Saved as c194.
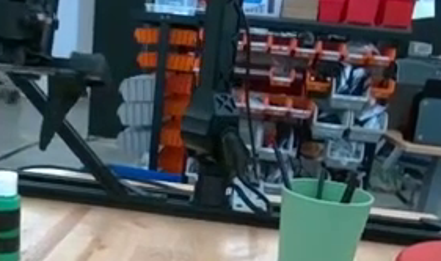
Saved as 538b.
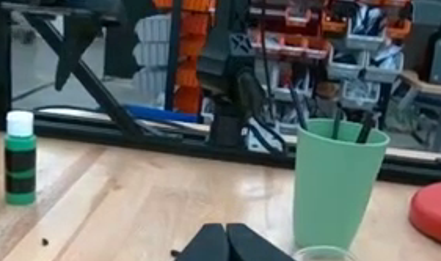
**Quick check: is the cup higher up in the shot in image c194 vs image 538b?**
no

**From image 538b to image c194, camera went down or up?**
up

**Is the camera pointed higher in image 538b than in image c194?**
no

